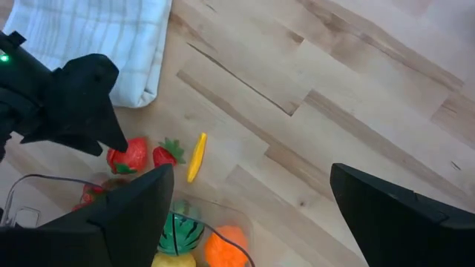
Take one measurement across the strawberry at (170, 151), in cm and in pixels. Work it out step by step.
True size ≈ 4.0 cm
Opposite edges: (152, 154), (184, 150)
Apparent size = √((184 − 152)² + (154 − 150)²) = 32 px
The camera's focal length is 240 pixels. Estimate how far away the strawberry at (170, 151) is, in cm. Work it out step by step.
Depth = focal length × true size / apparent size = 240 × 4.0 / 32 = 30.0 cm
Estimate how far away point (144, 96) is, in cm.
30.8
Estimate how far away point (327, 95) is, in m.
0.293
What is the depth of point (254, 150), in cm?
30.6
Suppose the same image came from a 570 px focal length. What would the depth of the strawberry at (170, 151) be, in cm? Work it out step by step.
Depth = focal length × true size / apparent size = 570 × 4.0 / 32 = 71.2 cm
